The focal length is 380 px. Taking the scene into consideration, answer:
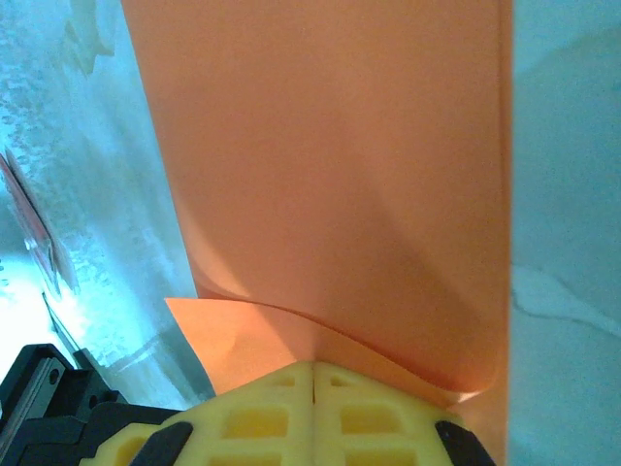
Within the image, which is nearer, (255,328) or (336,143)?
(336,143)

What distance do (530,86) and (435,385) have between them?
0.166 feet

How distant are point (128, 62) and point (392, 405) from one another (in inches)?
4.73

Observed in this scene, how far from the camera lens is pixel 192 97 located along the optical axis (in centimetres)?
9.4

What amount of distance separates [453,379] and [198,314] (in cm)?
8.3

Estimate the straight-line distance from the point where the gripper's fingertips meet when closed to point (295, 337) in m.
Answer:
0.011

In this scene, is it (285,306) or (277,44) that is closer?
(277,44)

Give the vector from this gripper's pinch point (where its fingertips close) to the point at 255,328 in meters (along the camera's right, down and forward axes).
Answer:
(-0.016, -0.010, 0.012)

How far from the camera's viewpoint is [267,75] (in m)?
0.073

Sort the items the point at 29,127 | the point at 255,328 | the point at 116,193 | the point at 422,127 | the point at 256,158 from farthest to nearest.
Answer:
the point at 29,127 → the point at 116,193 → the point at 255,328 → the point at 256,158 → the point at 422,127

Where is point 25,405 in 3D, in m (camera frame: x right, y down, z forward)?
(-0.104, 0.061, 0.137)

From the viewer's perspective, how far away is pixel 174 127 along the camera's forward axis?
0.106 metres

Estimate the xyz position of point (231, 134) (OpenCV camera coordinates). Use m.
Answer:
(-0.018, -0.024, 0.088)

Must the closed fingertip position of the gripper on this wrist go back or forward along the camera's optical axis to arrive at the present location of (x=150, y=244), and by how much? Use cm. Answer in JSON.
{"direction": "forward", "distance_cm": 6.2}

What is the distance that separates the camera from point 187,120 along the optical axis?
100 millimetres

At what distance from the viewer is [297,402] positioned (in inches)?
2.78

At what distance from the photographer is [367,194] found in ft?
0.213

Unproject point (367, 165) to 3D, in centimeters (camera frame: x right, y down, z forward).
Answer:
(0.9, -1.2, 6.3)

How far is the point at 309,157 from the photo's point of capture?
72mm

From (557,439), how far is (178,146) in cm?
10.6

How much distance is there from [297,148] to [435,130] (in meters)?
0.029

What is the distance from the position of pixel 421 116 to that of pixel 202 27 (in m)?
0.057

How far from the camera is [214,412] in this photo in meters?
0.068

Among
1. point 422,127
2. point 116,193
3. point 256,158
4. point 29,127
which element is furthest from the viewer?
point 29,127

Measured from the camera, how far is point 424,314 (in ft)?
0.211

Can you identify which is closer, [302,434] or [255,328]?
[302,434]

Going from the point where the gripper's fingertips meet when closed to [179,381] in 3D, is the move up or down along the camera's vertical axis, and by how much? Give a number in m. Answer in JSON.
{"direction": "down", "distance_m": 0.037}
